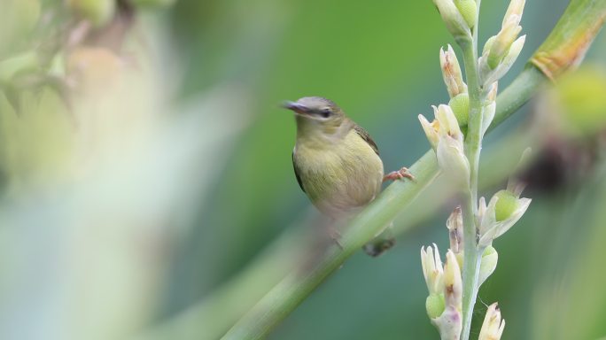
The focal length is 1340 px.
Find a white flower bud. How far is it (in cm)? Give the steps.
Pixel: (447, 143)
Edges: (434, 106), (462, 184)
Apparent size = √((462 - 434)² + (184 - 106)²) = 83 px
Physical size ≈ 3.3 cm
Distance from the camera = focal length · physical size / apparent size = 1340 · 3.3 / 83 = 53.3 cm
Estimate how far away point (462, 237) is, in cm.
54.7
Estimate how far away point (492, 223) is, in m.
0.536
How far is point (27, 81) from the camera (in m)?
0.548
